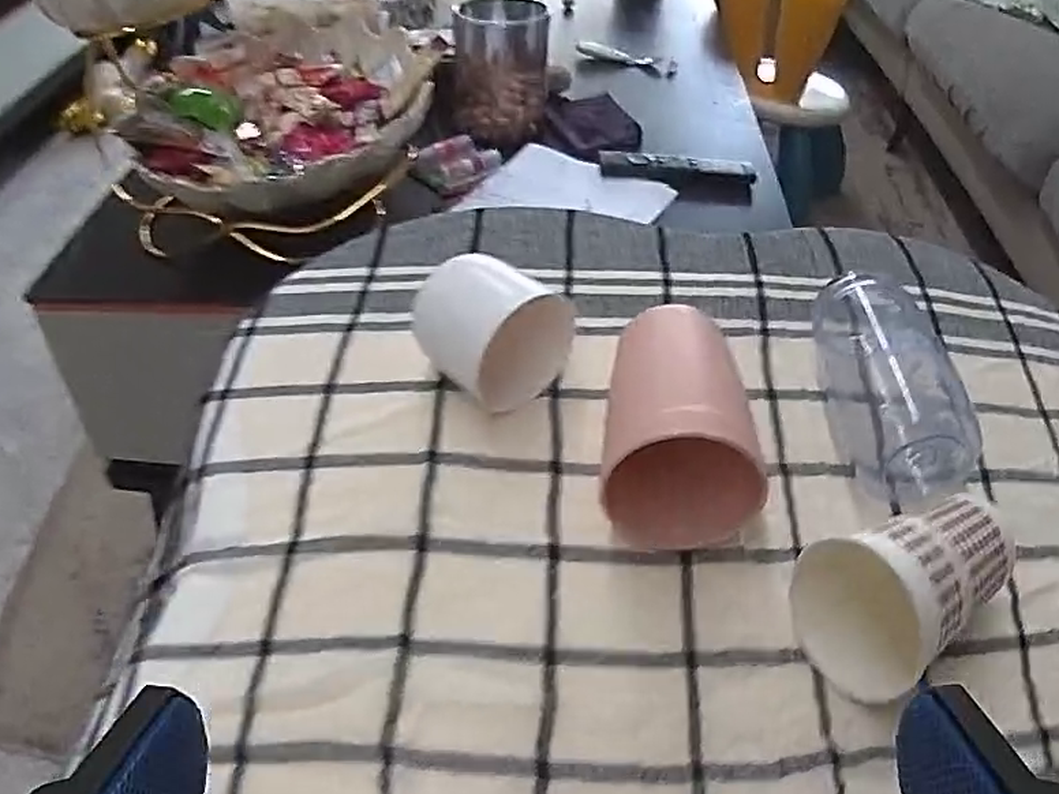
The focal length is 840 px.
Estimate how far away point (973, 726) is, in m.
0.092
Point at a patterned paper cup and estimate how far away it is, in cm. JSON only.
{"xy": [897, 595], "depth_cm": 30.4}
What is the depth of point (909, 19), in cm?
153.6
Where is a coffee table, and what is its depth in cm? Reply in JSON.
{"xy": [699, 77], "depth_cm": 102.6}
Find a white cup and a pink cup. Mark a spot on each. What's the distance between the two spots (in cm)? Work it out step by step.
White cup: pixel (494, 332), depth ≈ 39.8 cm
Pink cup: pixel (681, 431), depth ≈ 34.2 cm
Gap across the image ≈ 9.4 cm
Depth gap = 39.8 - 34.2 = 5.6 cm
Straight-line distance = sqrt(gap across the image^2 + depth gap^2) = sqrt(9.4^2 + 5.6^2) = 10.9 cm
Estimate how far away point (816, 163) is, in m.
1.519
